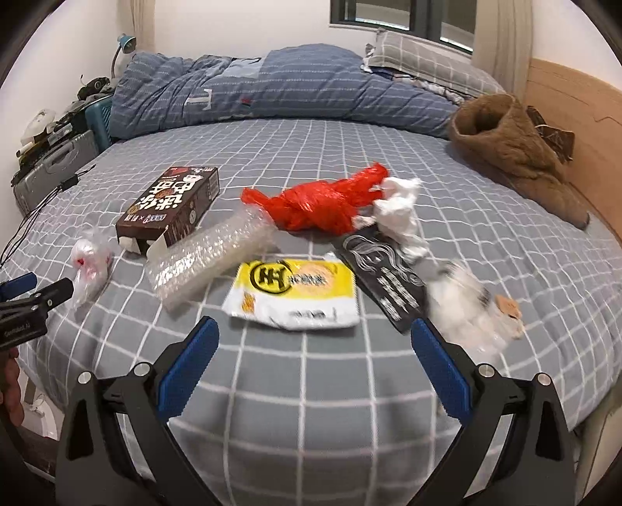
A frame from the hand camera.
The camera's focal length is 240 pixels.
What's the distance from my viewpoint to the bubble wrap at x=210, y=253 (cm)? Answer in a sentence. The estimated depth of the bubble wrap at x=210, y=253 from the camera is 20.6 cm.
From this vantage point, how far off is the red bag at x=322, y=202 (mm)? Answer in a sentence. In this image, the depth of the red bag at x=322, y=202 is roughly 241 mm.
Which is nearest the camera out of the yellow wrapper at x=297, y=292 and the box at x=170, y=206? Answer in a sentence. Of the yellow wrapper at x=297, y=292 and the box at x=170, y=206, the shallower in depth is the yellow wrapper.
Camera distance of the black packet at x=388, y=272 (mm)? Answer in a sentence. The range from the camera to the black packet at x=388, y=272 is 230 mm.
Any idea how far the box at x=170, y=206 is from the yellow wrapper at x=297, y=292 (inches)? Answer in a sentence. The Euclidean distance from the box at x=170, y=206 to the yellow wrapper at x=297, y=292 measures 7.2 in.
